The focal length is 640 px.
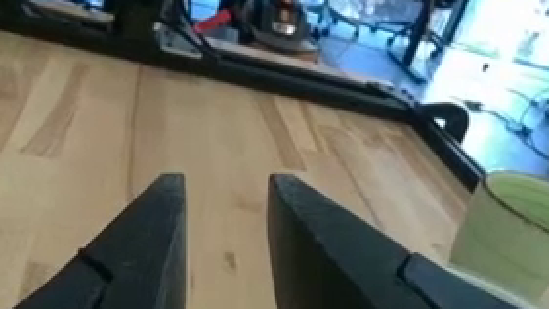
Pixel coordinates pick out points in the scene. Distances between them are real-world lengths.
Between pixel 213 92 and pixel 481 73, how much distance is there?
4401 millimetres

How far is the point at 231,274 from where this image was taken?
41.9 cm

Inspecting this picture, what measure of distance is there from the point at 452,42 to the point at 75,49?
171.25 inches

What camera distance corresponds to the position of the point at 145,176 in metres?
0.50

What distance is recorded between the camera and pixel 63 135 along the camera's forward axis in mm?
512

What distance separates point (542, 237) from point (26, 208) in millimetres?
308

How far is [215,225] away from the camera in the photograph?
1.525 feet

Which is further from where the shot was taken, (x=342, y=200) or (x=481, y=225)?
(x=342, y=200)

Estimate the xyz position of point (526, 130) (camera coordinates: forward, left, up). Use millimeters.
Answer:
(4225, -1544, 165)

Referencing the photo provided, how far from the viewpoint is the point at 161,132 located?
0.58m

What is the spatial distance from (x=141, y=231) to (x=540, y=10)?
5104 millimetres

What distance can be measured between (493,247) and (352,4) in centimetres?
434.9

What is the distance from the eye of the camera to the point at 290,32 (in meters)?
2.97

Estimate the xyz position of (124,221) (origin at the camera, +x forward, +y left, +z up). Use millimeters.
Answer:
(86, 21, -9)

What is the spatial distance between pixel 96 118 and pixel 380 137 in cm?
33.9

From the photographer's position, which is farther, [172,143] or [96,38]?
[96,38]

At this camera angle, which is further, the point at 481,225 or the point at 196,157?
the point at 196,157

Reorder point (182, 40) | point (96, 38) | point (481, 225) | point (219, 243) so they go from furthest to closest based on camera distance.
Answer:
point (182, 40)
point (96, 38)
point (219, 243)
point (481, 225)

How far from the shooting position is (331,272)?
3.30 inches

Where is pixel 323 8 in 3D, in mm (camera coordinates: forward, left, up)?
(4538, -333, 1034)

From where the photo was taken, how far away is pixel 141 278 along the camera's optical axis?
0.229 feet

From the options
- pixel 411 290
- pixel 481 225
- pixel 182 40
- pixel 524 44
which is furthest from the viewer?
pixel 524 44

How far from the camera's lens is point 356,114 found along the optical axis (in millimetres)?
805
